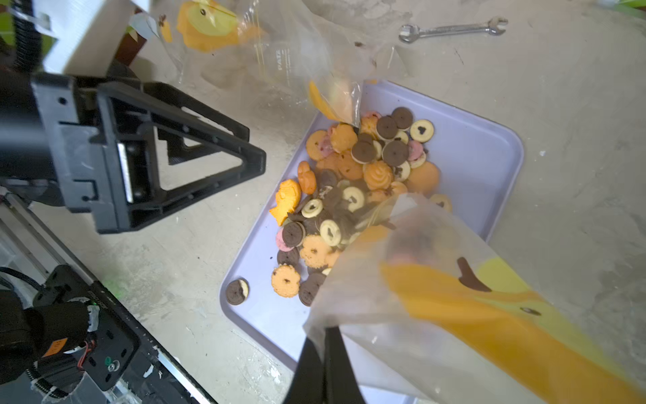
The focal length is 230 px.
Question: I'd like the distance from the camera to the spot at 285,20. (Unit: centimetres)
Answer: approximately 26.7 cm

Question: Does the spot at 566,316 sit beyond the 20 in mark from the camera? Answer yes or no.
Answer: no

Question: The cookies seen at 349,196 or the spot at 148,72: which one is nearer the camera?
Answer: the cookies seen at 349,196

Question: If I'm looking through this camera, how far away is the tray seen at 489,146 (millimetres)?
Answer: approximately 300 mm

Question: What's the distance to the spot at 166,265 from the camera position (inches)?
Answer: approximately 13.7 in

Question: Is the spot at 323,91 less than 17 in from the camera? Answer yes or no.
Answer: yes

